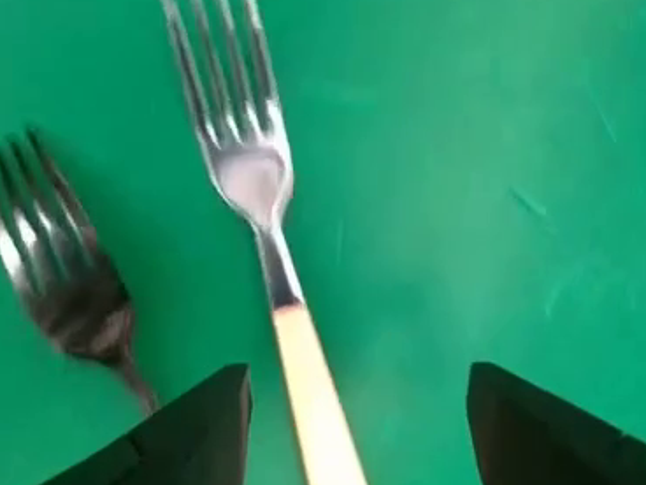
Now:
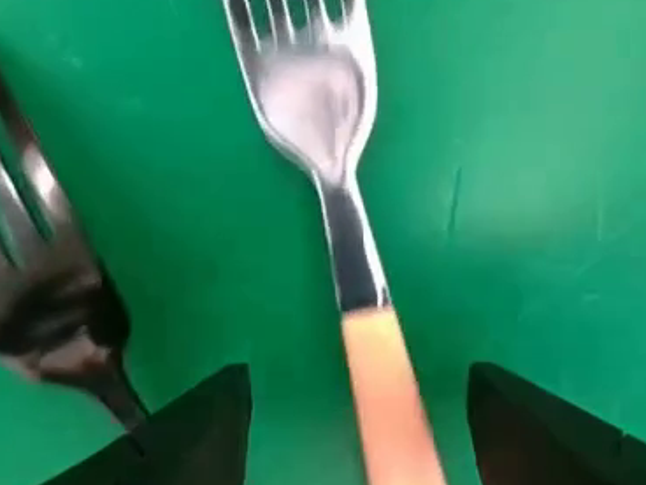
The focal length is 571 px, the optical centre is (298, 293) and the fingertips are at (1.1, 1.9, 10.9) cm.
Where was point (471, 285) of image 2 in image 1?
[358, 292]
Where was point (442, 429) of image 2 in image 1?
[350, 406]
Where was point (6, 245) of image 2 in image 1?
[58, 268]
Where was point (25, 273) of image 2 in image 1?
[70, 285]
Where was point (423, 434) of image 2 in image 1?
[337, 411]
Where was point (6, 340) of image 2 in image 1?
[55, 332]
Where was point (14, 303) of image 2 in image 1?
[62, 305]
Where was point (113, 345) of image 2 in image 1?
[128, 334]
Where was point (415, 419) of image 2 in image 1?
[329, 397]
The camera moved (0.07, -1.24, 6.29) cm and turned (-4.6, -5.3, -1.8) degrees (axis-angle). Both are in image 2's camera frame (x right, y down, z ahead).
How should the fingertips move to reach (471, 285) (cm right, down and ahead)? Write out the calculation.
Match in image 1: (358, 292)
Lens distortion: small
Corrected for the turn = (358, 292) rotated by (4.6, 5.3, 1.8) degrees = (413, 248)
Disparity in x = 413 - 471 = -58 px
Pixels from centre = 413 - 298 = 115 px
Depth = (focal length * move right - pixels from centre * move ahead) / disparity = (571 * 0.07 - 115 * 6.29) / (-58) = (39.97 - 723.35) / (-58) = -683.38 / (-58) = 11.8 cm
Right of the camera = (x - centre x) * depth / focal length = (471 - 298) * 11.8 / 571 = 3.6 cm
Down from the camera = (y - centre y) * depth / focal length = (285 - 293) * 11.8 / 571 = -0.2 cm
From the fingertips = (right, down, depth) - fingertips = (3.6, -0.2, 11.8) - (1.1, 1.9, 10.9) = (2.5, -2.1, 0.9) cm
Would closing now pinch that exact spot? no
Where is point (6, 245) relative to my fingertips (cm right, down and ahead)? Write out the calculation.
Match in image 1: (58, 268)
Lens distortion: small
Corrected for the turn = (58, 268) rotated by (4.6, 5.3, 1.8) degrees = (118, 217)
Disparity in x = 118 - 6 = 112 px
Pixels from centre = 118 - 298 = -180 px
Depth = (focal length * move right - pixels from centre * move ahead) / disparity = (571 * 0.07 - (-180) * 6.29) / 112 = (39.97 - (-1132.2)) / 112 = 1172.17 / 112 = 10.5 cm
Right of the camera = (x - centre x) * depth / focal length = (6 - 298) * 10.5 / 571 = -5.4 cm
Down from the camera = (y - centre y) * depth / focal length = (245 - 293) * 10.5 / 571 = -0.9 cm
From the fingertips = (right, down, depth) - fingertips = (-5.4, -0.9, 10.5) - (1.1, 1.9, 10.9) = (-6.5, -2.8, -0.4) cm
Would closing now pinch that exact spot? no
